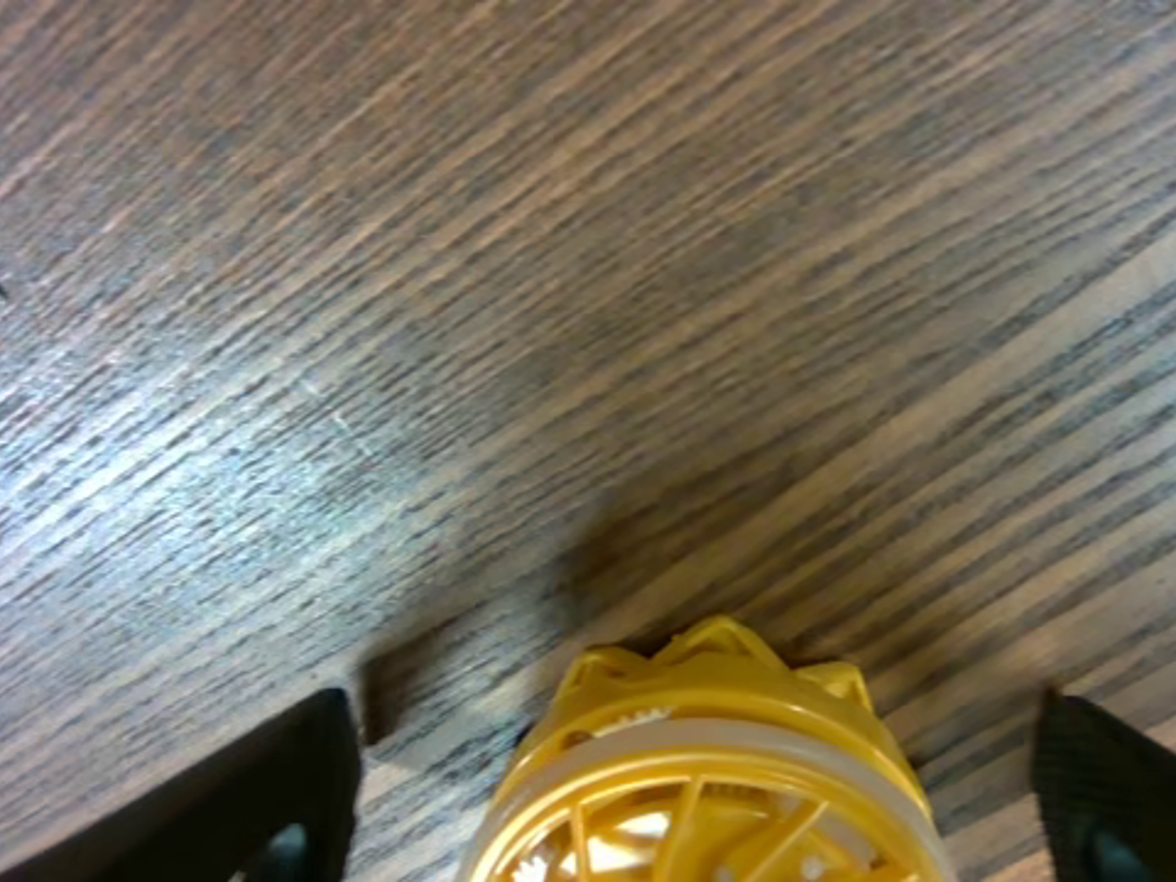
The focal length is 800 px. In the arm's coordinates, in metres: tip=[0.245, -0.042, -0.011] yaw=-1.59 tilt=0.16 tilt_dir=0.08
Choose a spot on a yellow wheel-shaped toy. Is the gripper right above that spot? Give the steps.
Yellow wheel-shaped toy: at (697, 780)
Going straight down, the gripper lands at: (701, 729)
Error right in the picture ≈ 0.001 m
Error up in the picture ≈ 0.009 m (measured parallel to the ground, though from here the point appears below the landing spot)
Picture right, in the arm's axes = (cos(yaw), sin(yaw)) = (cos(-1.59), sin(-1.59)) = (-0.019, -1.000)
Picture up, in the arm's axes = (-sin(yaw), cos(yaw)) = (1.000, -0.019)
Move = error right · picture right + error up · picture up = 0.001 · (-0.019, -1.000) + 0.009 · (1.000, -0.019) = (0.009, -0.001) m
Target = tip + move = (0.245, -0.042) + (0.009, -0.001) = (0.254, -0.043) m
Distance to move = √(0.009² + (-0.001)²) = 0.009 m
Lined up (within 0.02 m)? 0.009 < 0.02, so yes
